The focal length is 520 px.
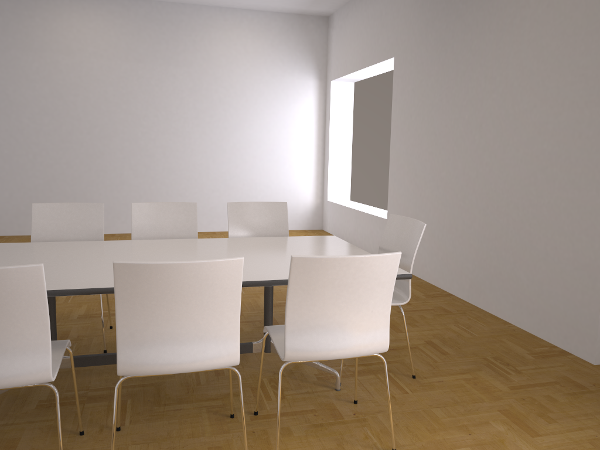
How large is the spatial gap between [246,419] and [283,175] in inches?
245

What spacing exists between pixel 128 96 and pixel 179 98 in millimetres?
754

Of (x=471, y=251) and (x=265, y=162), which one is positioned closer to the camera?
(x=471, y=251)

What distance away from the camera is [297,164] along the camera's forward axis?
8.62m

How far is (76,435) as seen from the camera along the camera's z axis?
241cm

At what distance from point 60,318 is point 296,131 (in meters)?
5.33

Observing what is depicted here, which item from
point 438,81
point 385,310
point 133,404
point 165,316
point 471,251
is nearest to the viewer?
point 165,316

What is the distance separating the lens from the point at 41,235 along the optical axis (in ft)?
11.9

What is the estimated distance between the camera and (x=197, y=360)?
203cm

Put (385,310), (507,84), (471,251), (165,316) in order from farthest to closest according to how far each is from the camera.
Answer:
(471,251), (507,84), (385,310), (165,316)

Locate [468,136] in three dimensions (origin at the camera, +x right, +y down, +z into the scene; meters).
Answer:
(1.52, -0.70, 4.69)

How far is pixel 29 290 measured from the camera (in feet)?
5.95

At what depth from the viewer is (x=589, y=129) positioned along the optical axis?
3381mm

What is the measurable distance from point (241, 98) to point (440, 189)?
164 inches

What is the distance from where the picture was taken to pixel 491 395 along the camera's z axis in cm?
290

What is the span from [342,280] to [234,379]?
128cm

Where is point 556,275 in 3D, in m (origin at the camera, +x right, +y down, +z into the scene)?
(1.82, 0.44, 3.67)

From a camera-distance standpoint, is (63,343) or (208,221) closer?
(63,343)

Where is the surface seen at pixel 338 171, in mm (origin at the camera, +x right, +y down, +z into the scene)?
(644, -706, 8588)

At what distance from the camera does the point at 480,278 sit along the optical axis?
14.9 ft

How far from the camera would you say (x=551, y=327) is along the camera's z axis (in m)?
3.73

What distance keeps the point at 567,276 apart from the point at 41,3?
7484 mm

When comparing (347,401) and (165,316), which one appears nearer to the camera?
(165,316)
